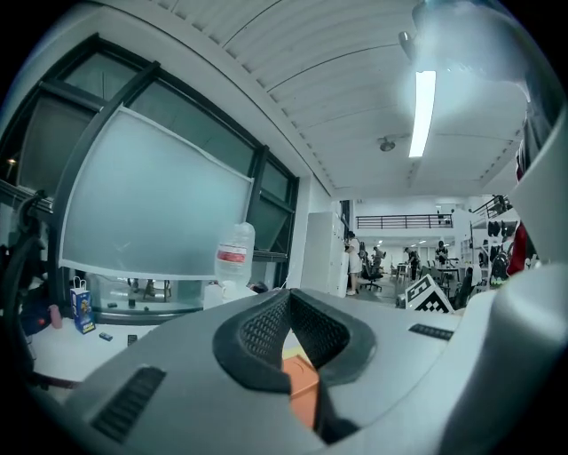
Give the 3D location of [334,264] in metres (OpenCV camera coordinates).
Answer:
(0.749, 0.596, 1.939)

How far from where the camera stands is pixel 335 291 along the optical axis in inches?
80.83

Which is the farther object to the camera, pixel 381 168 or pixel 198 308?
pixel 381 168

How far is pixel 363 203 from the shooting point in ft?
18.480

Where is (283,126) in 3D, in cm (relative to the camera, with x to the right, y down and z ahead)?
(-1.9, -128.9, 152.6)

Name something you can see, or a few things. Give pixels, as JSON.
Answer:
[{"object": "orange box", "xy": [302, 391]}]

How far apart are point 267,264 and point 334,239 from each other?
4.015 feet

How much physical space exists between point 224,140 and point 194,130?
36.7 centimetres

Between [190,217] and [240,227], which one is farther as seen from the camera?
[190,217]

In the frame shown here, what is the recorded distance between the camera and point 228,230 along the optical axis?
33.06 inches

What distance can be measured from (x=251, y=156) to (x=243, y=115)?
0.558 m

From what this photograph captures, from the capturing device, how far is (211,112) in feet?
3.670

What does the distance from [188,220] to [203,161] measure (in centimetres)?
59.9

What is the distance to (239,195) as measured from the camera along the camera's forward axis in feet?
4.962

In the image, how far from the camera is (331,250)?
1.835 metres

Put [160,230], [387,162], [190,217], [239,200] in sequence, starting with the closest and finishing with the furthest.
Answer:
[160,230], [190,217], [239,200], [387,162]

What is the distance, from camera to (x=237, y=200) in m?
1.495

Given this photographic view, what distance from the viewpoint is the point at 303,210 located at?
2244mm
